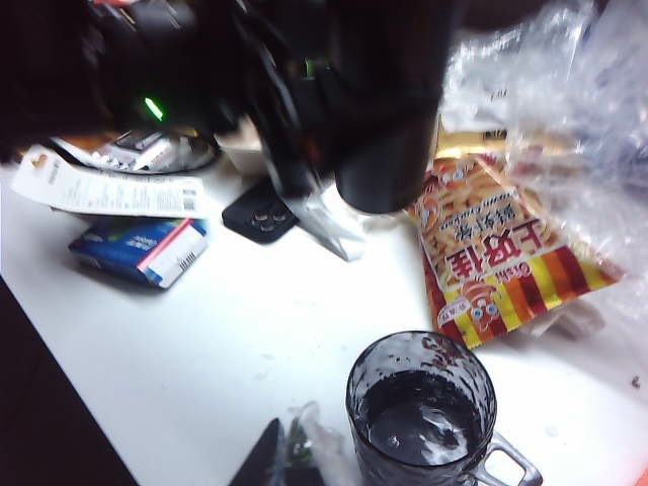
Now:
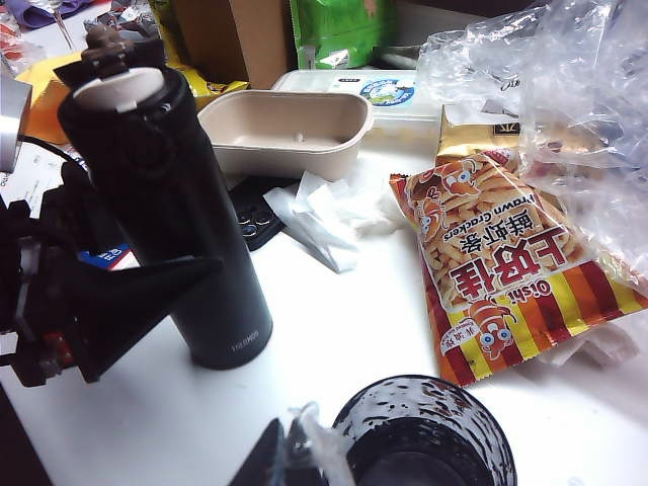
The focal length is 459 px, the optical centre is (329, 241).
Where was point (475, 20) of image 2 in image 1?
[467, 37]
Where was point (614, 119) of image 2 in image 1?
[583, 126]
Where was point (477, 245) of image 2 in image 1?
[468, 234]
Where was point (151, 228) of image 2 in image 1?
moved
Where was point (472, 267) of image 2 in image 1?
[464, 253]
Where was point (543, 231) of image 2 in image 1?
[524, 221]
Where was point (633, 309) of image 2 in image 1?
[599, 286]
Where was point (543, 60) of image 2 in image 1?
[526, 73]
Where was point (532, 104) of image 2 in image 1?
[516, 112]
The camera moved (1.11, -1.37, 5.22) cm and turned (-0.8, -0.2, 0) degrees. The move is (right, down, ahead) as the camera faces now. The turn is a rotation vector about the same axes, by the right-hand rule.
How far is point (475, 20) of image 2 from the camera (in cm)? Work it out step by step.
In image 1: (467, 37)
Lens distortion: small
With the camera's turn undone = (467, 37) rotated by (0.8, 0.2, 0) degrees = (470, 29)
Disparity in y = 29 − 20 = 9 px, too small to triangulate
Depth ≈ 61.0 cm
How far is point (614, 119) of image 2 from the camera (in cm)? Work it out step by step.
In image 1: (583, 126)
Lens distortion: small
With the camera's turn undone = (583, 126) rotated by (0.8, 0.2, 0) degrees = (586, 119)
Disparity in x = 586 − 614 = -28 px
Pixels from centre = 586 − 329 = 257 px
Depth = (focal length × move right − pixels from centre × move ahead) / disparity = (459 × 1.11 − 257 × 5.22) / (-28) = (509.49 − 1341.54) / (-28) = -832.05 / (-28) = 29.7 cm
